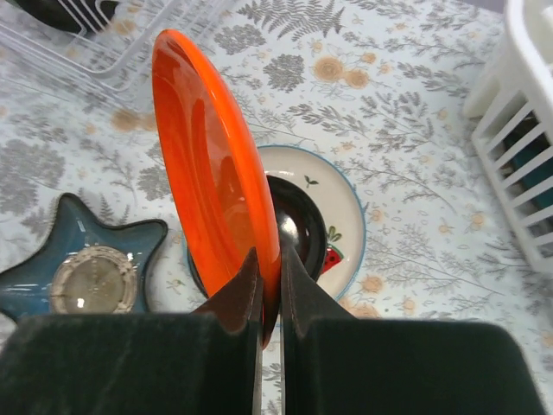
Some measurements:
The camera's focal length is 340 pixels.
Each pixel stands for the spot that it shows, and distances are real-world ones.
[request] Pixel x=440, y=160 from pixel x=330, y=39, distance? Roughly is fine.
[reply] roughly 23 centimeters
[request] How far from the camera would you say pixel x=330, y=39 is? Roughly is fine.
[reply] roughly 48 centimeters
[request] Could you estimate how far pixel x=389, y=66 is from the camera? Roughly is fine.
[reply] roughly 46 centimeters
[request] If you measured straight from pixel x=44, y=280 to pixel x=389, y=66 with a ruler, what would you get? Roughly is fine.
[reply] roughly 51 centimeters
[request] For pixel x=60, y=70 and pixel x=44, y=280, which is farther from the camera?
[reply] pixel x=60, y=70
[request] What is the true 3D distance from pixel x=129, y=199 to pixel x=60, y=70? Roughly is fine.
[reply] roughly 24 centimeters
